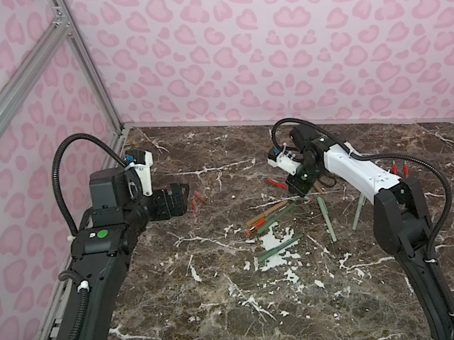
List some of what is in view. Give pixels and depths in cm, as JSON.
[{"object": "red pen in cluster", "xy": [252, 230], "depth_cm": 97.2}, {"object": "green pen", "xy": [322, 202], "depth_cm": 102.5}, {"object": "green pen in cluster", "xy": [275, 217], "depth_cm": 99.5}, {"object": "green pen front", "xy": [298, 237], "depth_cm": 96.0}, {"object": "brown pen in cluster", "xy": [286, 203], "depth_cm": 102.3}]
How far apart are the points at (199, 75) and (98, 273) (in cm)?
74.3
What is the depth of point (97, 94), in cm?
113.3
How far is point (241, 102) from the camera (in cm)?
121.0
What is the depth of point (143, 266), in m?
0.916
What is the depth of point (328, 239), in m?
0.958
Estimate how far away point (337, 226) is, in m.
0.983
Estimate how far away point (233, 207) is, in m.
1.027
